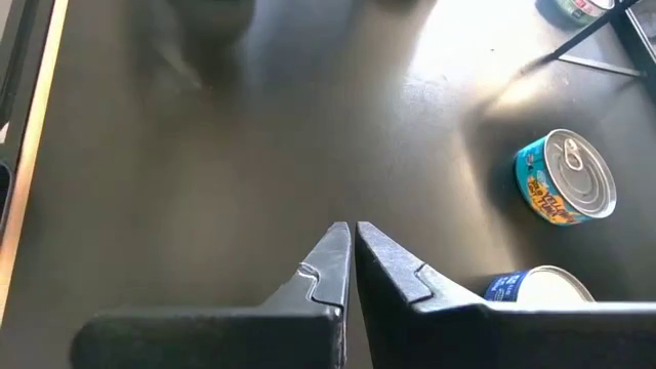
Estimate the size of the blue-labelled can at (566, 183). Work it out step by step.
Real span ≈ 7.8 cm
Edge pixels: (541, 139), (587, 220)
Apparent span = √((587 − 541)² + (220 − 139)²) = 93 px
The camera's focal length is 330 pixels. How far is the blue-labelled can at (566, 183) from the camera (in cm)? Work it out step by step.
Depth = focal length × real span / apparent span = 330 × 7.8 / 93 = 27.7 cm
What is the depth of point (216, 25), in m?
0.25
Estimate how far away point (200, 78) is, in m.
0.23
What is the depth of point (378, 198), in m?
0.25
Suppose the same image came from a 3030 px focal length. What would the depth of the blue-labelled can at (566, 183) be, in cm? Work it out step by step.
Depth = focal length × real span / apparent span = 3030 × 7.8 / 93 = 254.1 cm
